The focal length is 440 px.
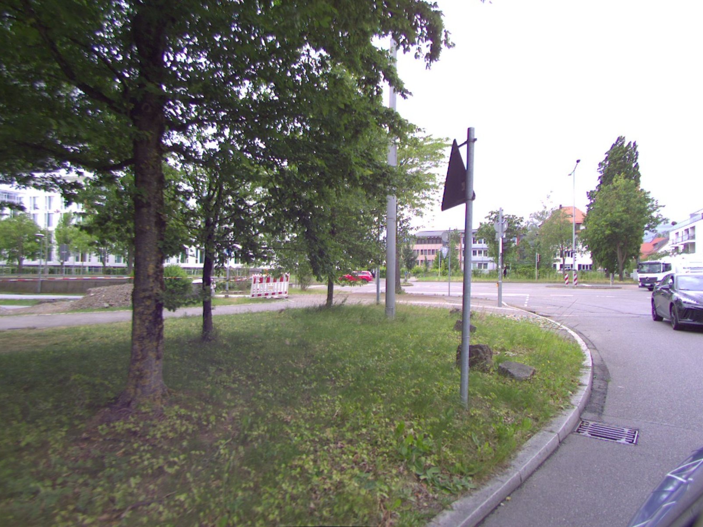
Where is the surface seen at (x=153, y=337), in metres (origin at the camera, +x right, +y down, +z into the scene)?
(-3.71, 1.33, 7.98)

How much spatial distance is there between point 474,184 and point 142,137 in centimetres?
323

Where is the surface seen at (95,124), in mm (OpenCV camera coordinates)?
(-1972, -1027, 3249)

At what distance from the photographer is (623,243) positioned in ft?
169

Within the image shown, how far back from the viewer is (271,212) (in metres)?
6.61

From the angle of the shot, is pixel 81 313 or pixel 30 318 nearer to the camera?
pixel 30 318

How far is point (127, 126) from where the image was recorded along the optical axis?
3404 millimetres

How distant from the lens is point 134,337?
8.20 metres

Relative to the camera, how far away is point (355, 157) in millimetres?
5043

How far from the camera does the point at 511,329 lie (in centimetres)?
928

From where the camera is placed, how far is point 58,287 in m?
29.2

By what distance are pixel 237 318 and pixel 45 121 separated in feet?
28.9

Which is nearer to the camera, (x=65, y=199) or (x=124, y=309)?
(x=65, y=199)

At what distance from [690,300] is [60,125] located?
14001mm

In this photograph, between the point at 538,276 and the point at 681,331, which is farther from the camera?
the point at 538,276

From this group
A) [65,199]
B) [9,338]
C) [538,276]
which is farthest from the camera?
[538,276]

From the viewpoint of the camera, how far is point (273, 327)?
9627 millimetres

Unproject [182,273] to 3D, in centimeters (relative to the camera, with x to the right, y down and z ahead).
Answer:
(-654, 37, 1661)

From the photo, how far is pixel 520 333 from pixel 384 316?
123 inches

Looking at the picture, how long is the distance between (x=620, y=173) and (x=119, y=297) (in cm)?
5934

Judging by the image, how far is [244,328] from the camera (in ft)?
30.9

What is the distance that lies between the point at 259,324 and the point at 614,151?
61.8m

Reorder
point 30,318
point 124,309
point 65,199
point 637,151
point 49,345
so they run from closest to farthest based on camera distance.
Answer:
1. point 65,199
2. point 49,345
3. point 30,318
4. point 124,309
5. point 637,151
